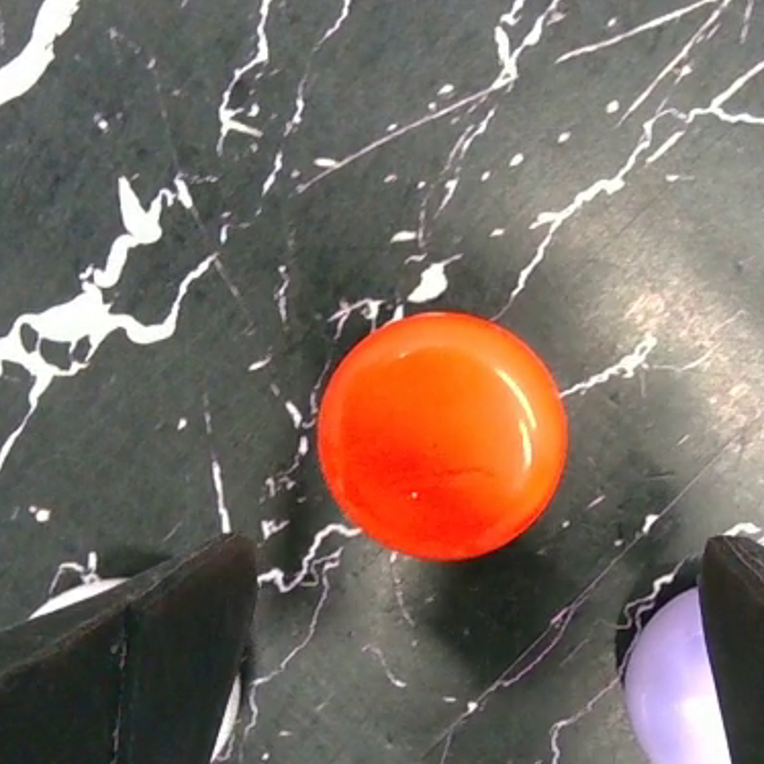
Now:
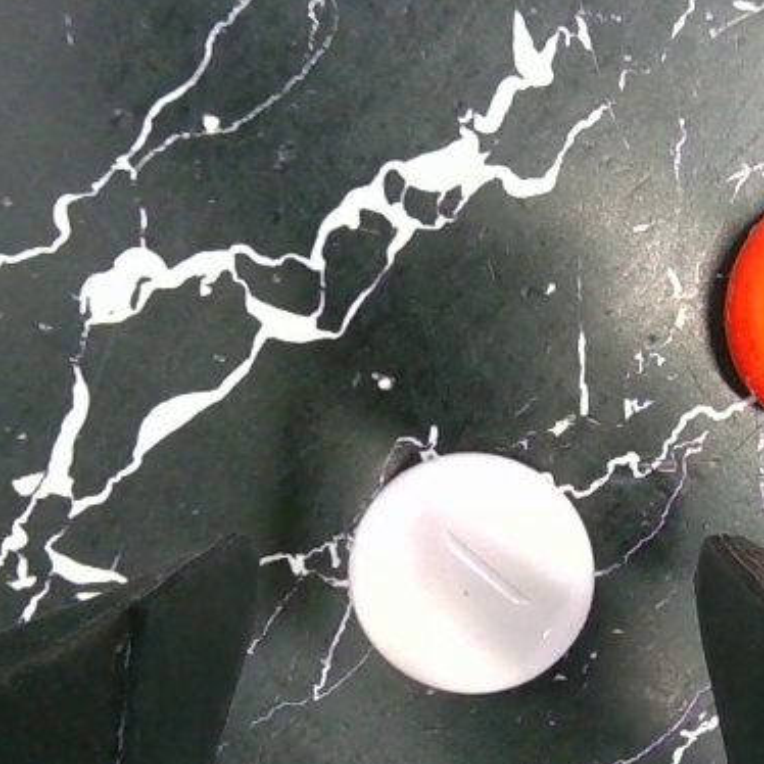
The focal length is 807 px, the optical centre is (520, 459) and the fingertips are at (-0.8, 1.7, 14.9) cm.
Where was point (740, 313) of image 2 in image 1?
[329, 447]
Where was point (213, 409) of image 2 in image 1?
out of view
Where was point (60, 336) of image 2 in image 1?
out of view
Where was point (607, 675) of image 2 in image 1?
out of view
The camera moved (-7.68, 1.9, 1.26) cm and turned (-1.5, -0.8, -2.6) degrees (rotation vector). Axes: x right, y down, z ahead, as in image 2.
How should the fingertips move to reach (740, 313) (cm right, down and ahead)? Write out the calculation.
Same point in image 1: (329, 447)
Lens distortion: small
Without the rotation = (329, 447) rotated by (1.5, 0.8, 2.6) degrees = (342, 418)
Shift in x = 342 − 740 = -398 px
Pixels from centre = 342 − 520 = -178 px
Depth = (focal length × move right − pixels from centre × move ahead) / shift = (807 × (-7.68) − (-178) × 1.26) / (-398) = (-6197.76 − (-224.28)) / (-398) = -5973.48 / (-398) = 15.0 cm
Right of the camera = (x − centre x) × depth / focal length = (740 − 520) × 15.0 / 807 = 4.1 cm
Down from the camera = (y − centre y) × depth / focal length = (313 − 459) × 15.0 / 807 = -2.7 cm
From the fingertips = (right, down, depth) − fingertips = (4.1, -2.7, 15.0) − (-0.8, 1.7, 14.9) = (4.9, -4.4, 0.1) cm
Between the fingers? no
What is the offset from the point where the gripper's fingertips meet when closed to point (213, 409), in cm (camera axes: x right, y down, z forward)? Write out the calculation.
Same point in image 1: out of view, so can't triangulate
Depth ≈ 17.1 cm
Right of the camera = (x − centre x) × depth / focal length = (213 − 520) × 17.1 / 807 = -6.5 cm
Down from the camera = (y − centre y) × depth / focal length = (409 − 459) × 17.1 / 807 = -1.1 cm
From the fingertips = (right, down, depth) − fingertips = (-6.5, -1.1, 17.1) − (-0.8, 1.7, 14.9) = (-5.7, -2.8, 2.2) cm
Between the fingers? no
